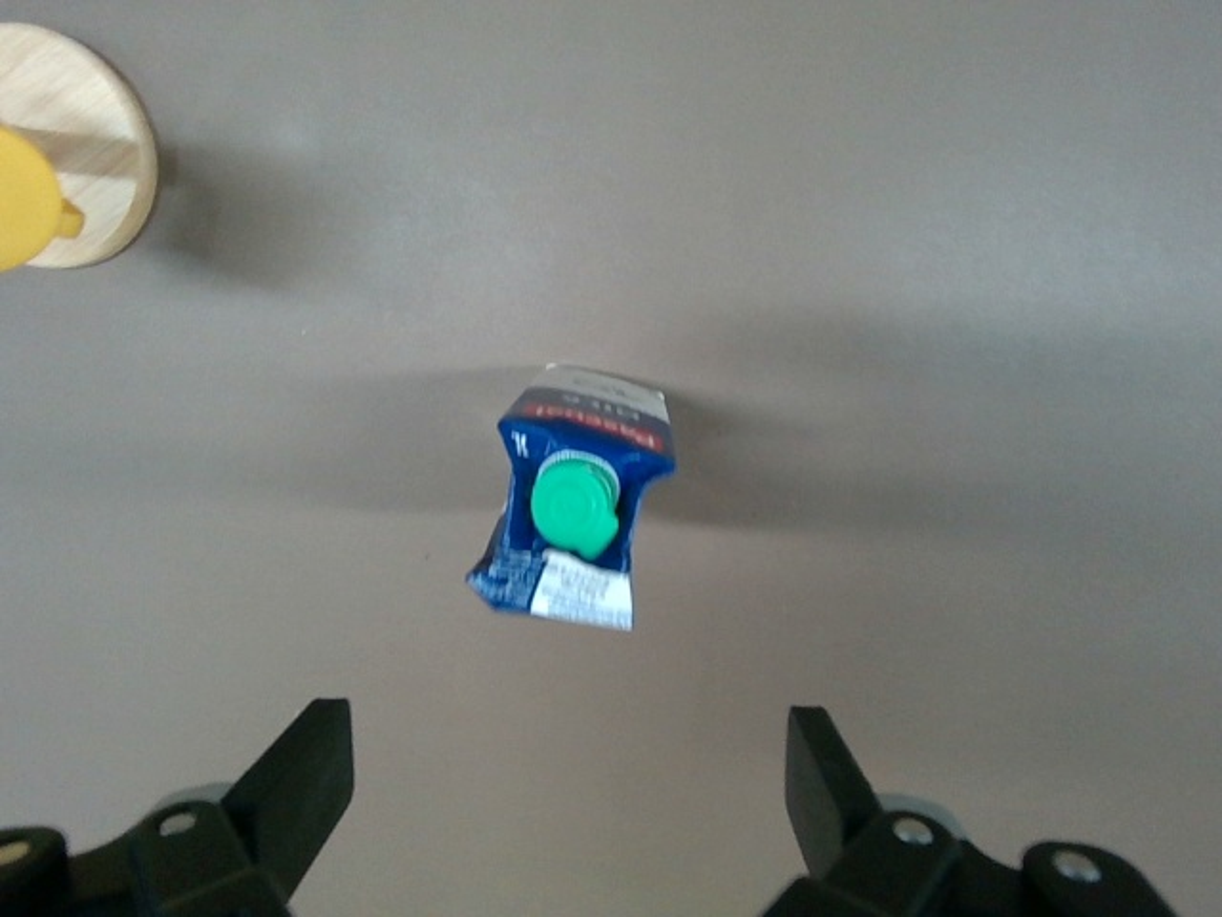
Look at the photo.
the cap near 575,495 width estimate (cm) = 3.2
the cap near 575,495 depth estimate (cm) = 26.9
